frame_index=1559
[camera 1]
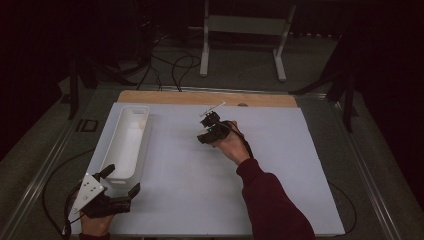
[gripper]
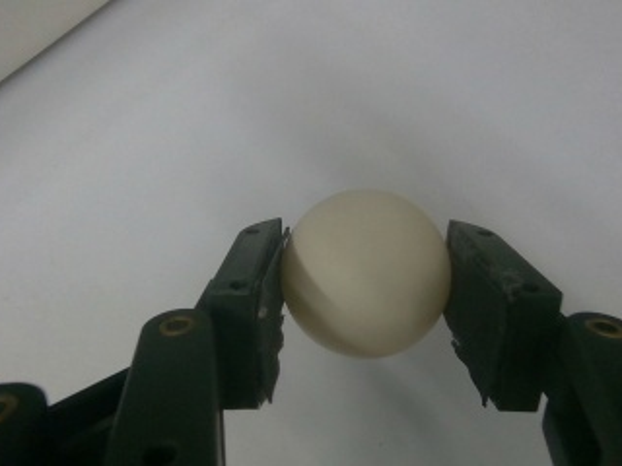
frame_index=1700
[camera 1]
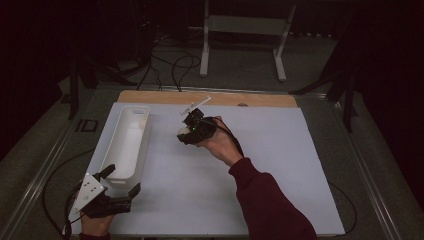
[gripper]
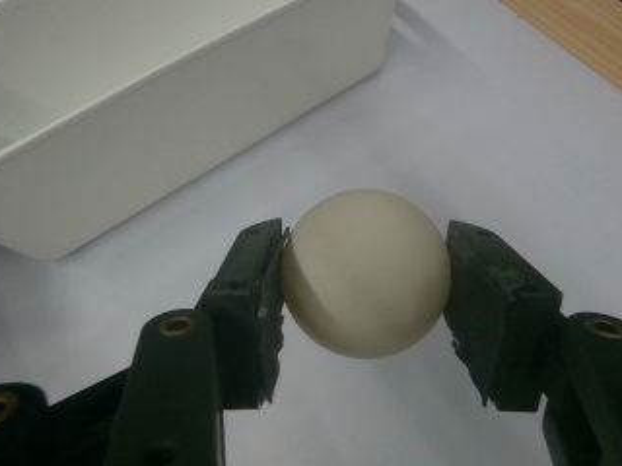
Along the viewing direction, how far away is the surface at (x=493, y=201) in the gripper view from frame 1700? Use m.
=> 0.257 m
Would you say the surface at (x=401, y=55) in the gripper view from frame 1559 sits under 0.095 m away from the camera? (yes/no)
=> No
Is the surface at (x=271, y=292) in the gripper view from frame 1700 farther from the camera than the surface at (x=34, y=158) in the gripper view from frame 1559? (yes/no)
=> No
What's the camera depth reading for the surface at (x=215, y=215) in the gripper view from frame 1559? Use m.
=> 0.191 m
